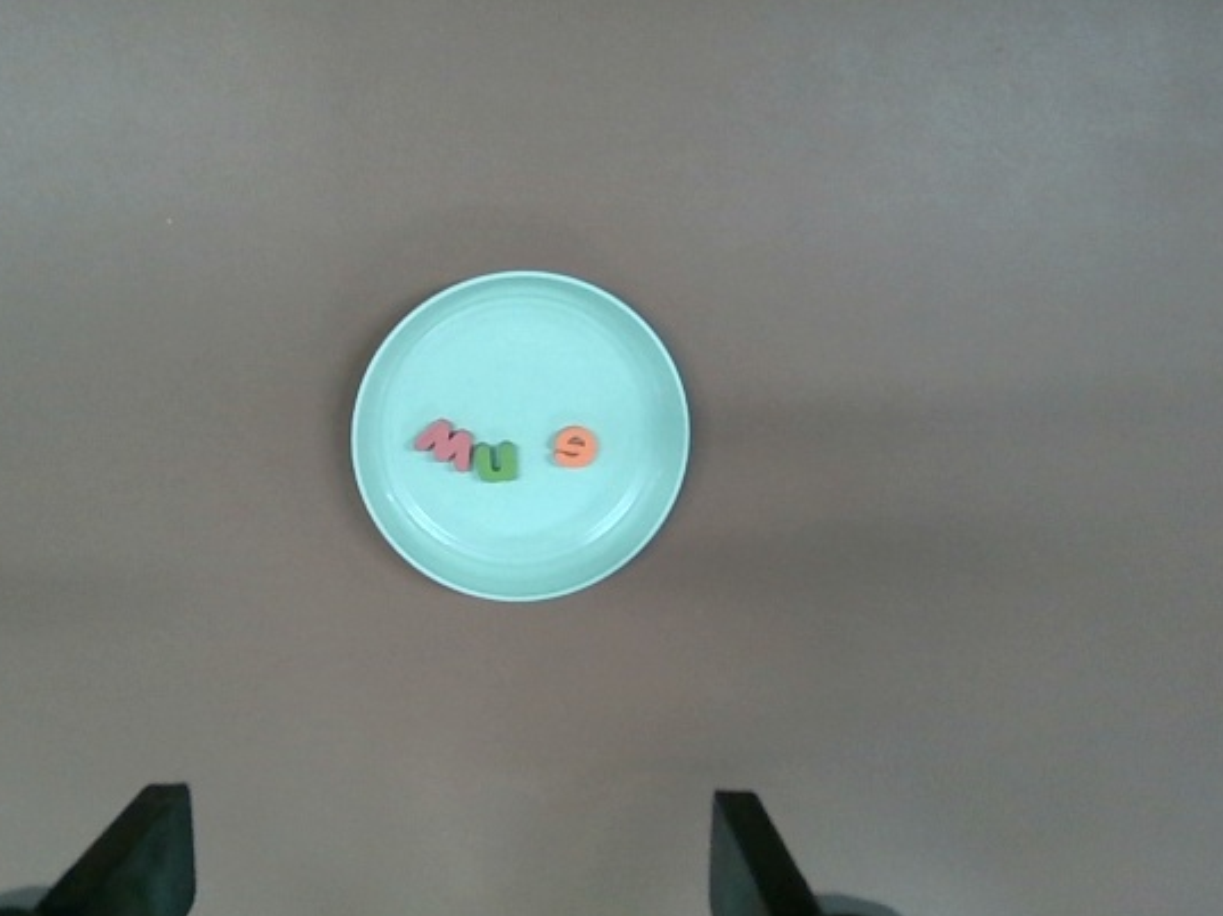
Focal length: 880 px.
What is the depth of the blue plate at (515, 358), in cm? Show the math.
True span ≈ 19.8 cm
Edges: (401, 554), (638, 317)
Apparent span = sqrt((638 - 401)^2 + (554 - 317)^2) = 335 px
Distance = focal length * true span / apparent span = 880 * 19.8 / 335 = 52.0 cm
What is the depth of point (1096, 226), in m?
0.528
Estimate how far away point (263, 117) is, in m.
0.481
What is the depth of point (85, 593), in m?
0.551
